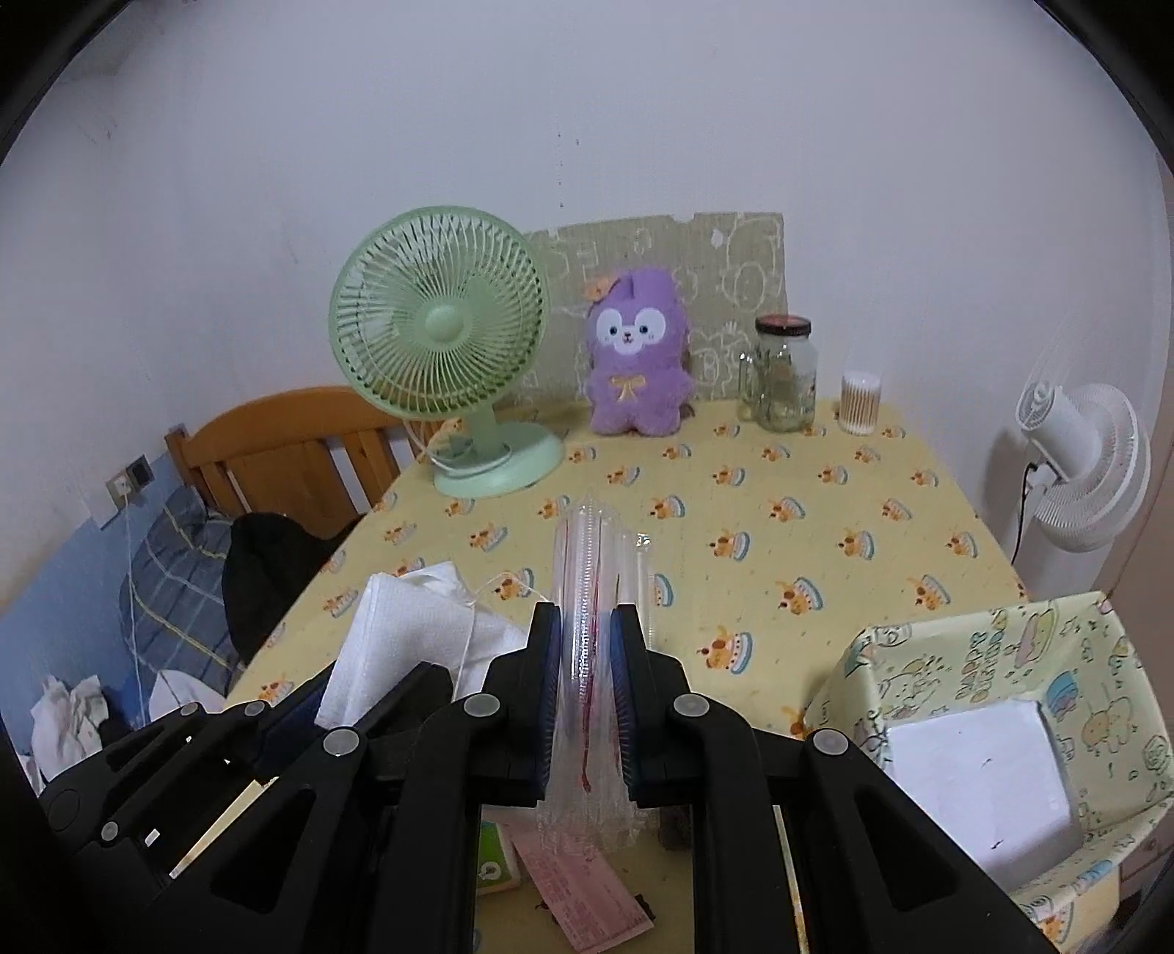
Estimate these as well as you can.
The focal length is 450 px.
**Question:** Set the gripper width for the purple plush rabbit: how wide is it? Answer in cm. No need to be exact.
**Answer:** 13 centimeters

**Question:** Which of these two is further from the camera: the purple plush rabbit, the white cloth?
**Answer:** the purple plush rabbit

